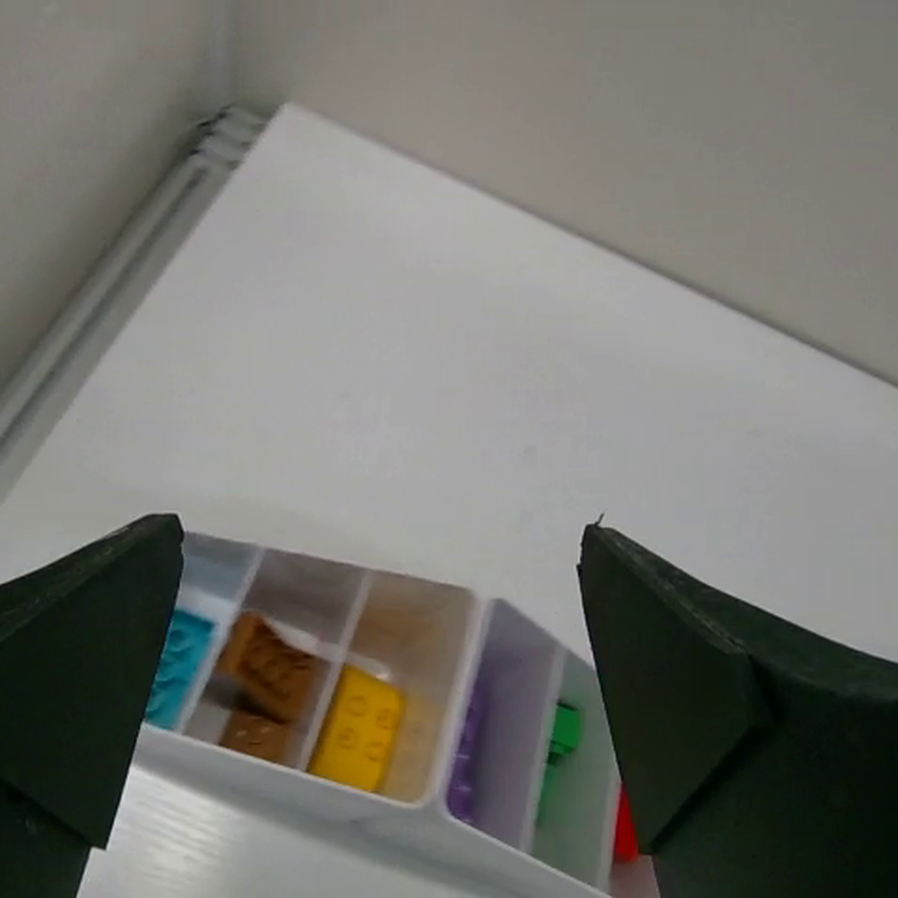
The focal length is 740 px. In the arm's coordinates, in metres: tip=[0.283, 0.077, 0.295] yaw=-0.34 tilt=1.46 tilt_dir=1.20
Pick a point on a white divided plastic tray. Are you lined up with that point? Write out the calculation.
White divided plastic tray: pixel (425, 637)
Spot straight below the gripper: (228, 772)
Error right in the image ≈ 0.081 m
Error up in the image ≈ 0.056 m
Image right, in the arm's axes = (cos(yaw), sin(yaw)) = (cos(-0.34), sin(-0.34)) = (0.943, -0.333)
Image up, in the arm's axes = (-sin(yaw), cos(yaw)) = (0.333, 0.943)
Move = error right × image right + error up × image up = 0.081 × (0.943, -0.333) + 0.056 × (0.333, 0.943) = (0.095, 0.026) m
Target = tip + move = (0.283, 0.077) + (0.095, 0.026) = (0.378, 0.103) m
Length of the move = √(0.095² + 0.026²) = 0.098 m
Lined up (within 0.02 m)? 0.098 ≥ 0.02, so no
